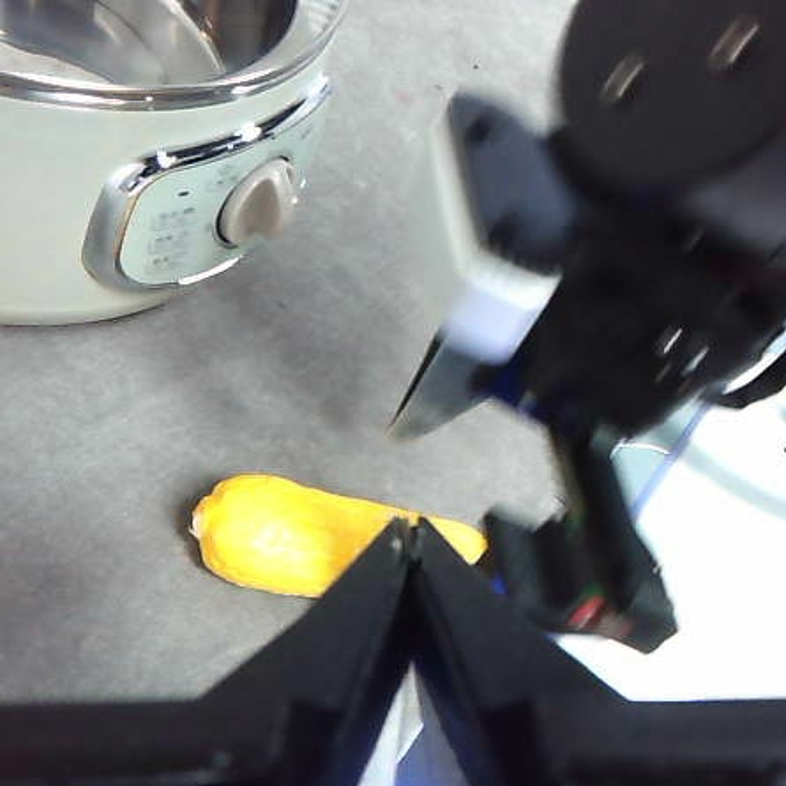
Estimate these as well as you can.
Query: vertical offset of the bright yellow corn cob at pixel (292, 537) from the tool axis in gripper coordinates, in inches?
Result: down by 3.8 in
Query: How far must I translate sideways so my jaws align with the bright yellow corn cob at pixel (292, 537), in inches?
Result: left by 1.8 in
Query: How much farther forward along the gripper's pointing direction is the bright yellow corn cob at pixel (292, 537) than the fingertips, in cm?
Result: ~15.9 cm
